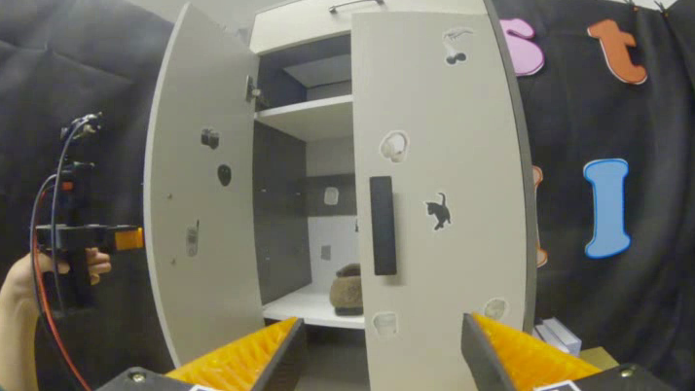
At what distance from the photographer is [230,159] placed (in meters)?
0.535

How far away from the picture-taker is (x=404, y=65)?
432 millimetres

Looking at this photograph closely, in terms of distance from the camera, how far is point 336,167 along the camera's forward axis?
0.830 metres

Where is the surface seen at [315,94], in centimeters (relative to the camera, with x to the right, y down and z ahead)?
(-9.6, -32.6, 84.9)

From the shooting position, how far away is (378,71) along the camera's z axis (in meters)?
0.434

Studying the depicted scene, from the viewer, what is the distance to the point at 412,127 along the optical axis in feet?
1.418

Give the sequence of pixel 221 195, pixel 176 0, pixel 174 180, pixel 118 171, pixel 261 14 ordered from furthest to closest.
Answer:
pixel 176 0
pixel 118 171
pixel 261 14
pixel 221 195
pixel 174 180

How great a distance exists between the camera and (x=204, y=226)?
1.504 ft

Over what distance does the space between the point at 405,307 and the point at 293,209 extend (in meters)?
0.438

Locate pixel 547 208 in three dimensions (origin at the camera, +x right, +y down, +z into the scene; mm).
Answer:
(528, 42, 704)

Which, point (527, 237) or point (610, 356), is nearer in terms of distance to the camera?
point (527, 237)

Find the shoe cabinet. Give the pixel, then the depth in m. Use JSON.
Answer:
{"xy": [341, 19], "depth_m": 0.555}

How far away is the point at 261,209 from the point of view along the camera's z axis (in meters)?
0.638

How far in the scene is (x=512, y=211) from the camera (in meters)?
0.421

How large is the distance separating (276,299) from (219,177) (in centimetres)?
33.9

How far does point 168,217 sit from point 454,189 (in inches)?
16.16

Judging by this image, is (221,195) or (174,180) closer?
(174,180)

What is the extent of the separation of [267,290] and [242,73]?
509 mm

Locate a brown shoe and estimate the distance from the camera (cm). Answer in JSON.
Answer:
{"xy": [347, 290], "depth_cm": 54.2}
